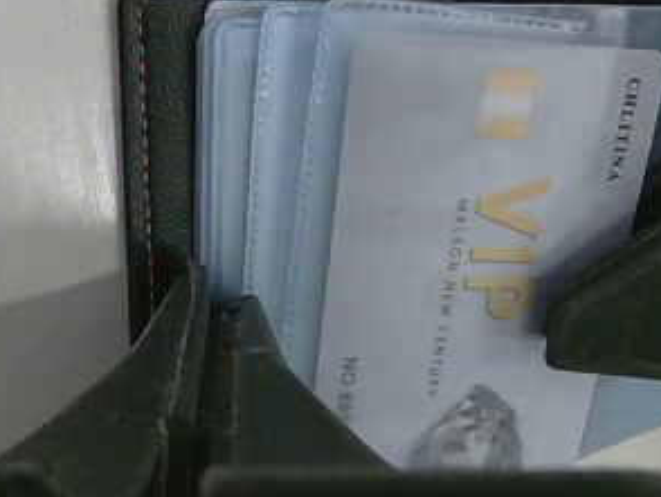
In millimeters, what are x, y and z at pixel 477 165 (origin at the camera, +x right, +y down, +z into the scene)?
(25, -14, 151)

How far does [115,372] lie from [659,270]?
9.1 cm

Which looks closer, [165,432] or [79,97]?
[165,432]

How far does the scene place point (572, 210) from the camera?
157mm

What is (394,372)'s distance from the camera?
16.1cm

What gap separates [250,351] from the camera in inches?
4.28

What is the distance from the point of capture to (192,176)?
14.5 centimetres

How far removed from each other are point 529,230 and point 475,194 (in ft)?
0.041

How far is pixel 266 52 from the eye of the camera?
139 mm

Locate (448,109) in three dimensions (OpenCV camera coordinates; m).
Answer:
(0.019, -0.023, 0.147)

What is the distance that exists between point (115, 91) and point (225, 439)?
0.242ft

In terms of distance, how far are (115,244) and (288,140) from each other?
33mm

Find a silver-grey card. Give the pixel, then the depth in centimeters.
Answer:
(471,250), 15.6 centimeters

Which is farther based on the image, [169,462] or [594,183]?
[594,183]

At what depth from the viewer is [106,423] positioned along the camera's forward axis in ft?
0.284

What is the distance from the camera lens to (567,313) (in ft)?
0.497

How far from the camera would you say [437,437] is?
0.552 feet

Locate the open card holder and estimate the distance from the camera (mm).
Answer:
(158, 104), 139 mm

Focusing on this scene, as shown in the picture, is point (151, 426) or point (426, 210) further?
point (426, 210)
